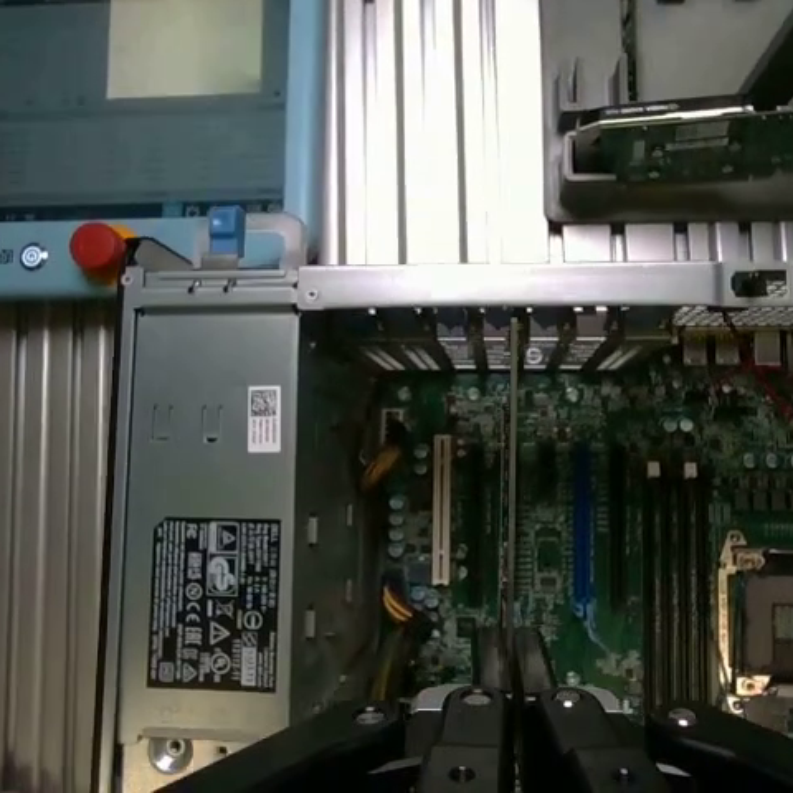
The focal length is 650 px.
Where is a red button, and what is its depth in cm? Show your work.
Location: (96, 246)
Opposite edges: (80, 267), (115, 232)
Span in the image = √((115 - 80)² + (267 - 232)²) = 49 px
True span ≈ 2.9 cm
Depth = focal length · true span / span in the image = 650 · 2.9 / 49 = 38.5 cm
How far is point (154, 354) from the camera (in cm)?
25.5
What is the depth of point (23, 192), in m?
0.408
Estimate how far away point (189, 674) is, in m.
0.243
